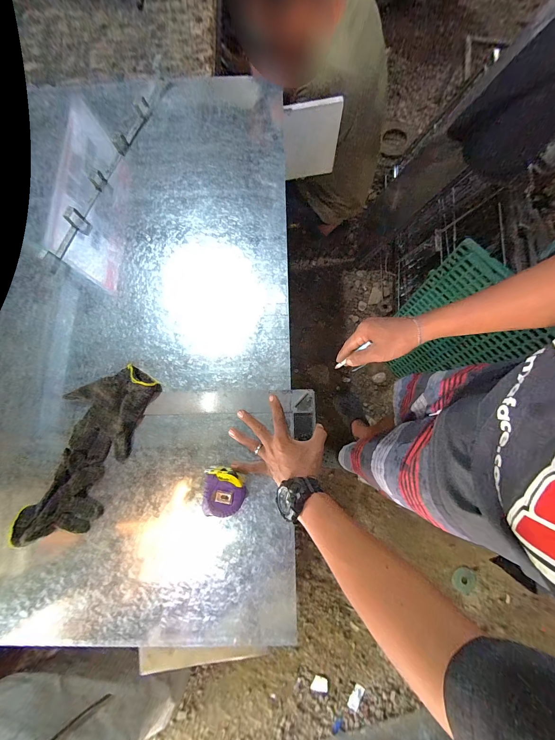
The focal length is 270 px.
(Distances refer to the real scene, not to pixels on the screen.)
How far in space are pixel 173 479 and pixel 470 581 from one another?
1.365 meters

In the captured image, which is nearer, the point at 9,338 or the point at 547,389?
the point at 547,389

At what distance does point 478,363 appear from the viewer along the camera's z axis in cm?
56.7

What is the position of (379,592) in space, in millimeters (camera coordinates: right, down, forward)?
(107, 234, 285)

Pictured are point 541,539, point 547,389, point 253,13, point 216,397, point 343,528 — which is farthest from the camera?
point 253,13

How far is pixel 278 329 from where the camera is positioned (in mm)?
549

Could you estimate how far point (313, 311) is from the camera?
1.385 m

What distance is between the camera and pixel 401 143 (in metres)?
1.532

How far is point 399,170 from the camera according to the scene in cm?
140.9

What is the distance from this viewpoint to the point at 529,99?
709 mm

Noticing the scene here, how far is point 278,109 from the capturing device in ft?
2.402

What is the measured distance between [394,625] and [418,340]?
0.336 meters

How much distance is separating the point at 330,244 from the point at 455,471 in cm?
136.1

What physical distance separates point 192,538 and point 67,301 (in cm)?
53.9

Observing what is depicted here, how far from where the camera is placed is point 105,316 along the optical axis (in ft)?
1.843

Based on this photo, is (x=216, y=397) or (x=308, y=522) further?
(x=216, y=397)

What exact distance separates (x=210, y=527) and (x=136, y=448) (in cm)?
19.8

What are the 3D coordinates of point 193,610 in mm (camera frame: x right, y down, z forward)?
(-141, 404, 457)

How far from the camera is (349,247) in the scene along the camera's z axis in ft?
4.693

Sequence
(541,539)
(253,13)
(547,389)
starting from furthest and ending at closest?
1. (253,13)
2. (547,389)
3. (541,539)

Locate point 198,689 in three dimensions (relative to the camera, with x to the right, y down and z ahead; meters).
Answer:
(-0.314, 1.270, 1.081)

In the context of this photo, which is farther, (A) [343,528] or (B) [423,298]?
(B) [423,298]

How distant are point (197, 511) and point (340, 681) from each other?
47.02 inches
